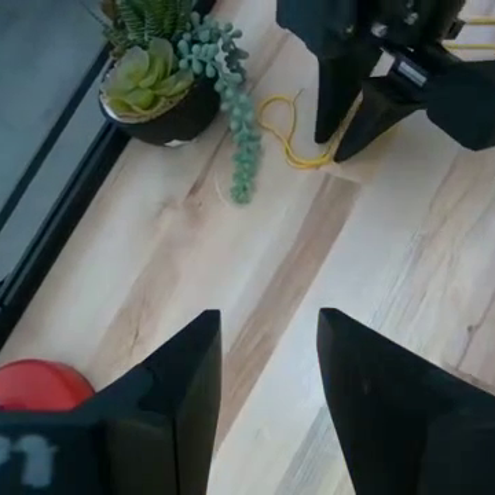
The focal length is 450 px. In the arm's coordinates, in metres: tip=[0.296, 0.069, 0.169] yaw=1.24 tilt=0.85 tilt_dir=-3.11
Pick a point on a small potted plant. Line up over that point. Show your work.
Small potted plant: pixel (172, 81)
Where the gripper would land: (366, 402)
Error right in the picture ≈ -0.099 m
Error up in the picture ≈ 0.219 m
Picture right, in the arm's axes = (cos(yaw), sin(yaw)) = (cos(1.24), sin(1.24)) = (0.325, 0.946)
Picture up, in the arm's axes = (-sin(yaw), cos(yaw)) = (-0.946, 0.325)
Move = error right × picture right + error up × picture up = -0.099 × (0.325, 0.946) + 0.219 × (-0.946, 0.325) = (-0.239, -0.022) m
New position = tip + move = (0.296, 0.069) + (-0.239, -0.022) = (0.057, 0.047) m
Distance to move = √((-0.239)² + (-0.022)²) = 0.240 m
Lined up to begin with (within 0.02 m)? 0.240 ≥ 0.02, so no
